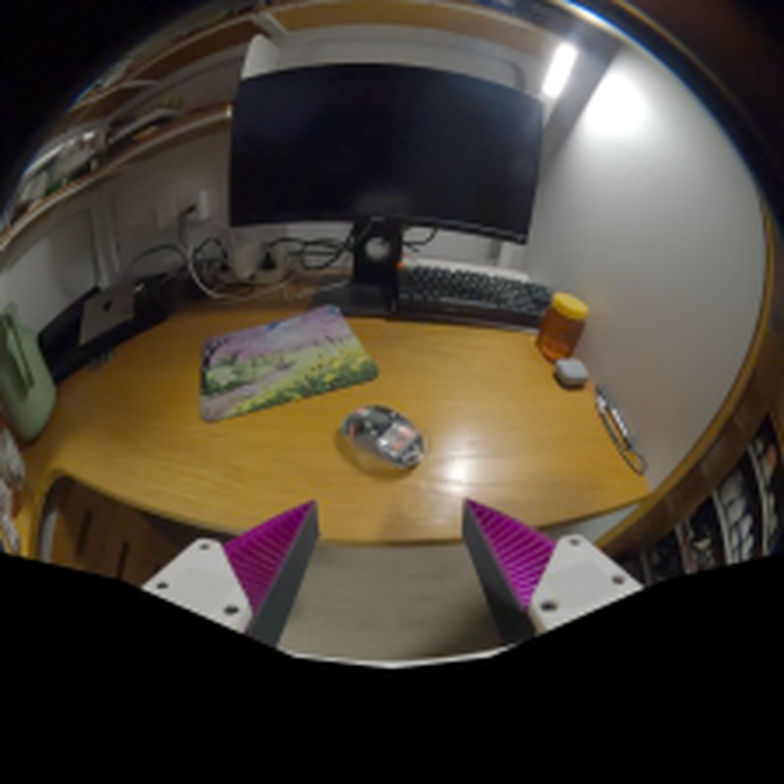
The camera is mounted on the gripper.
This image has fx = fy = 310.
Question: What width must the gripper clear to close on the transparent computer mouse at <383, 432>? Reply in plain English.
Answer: Measured across, the transparent computer mouse at <383, 432> comes to 0.056 m.

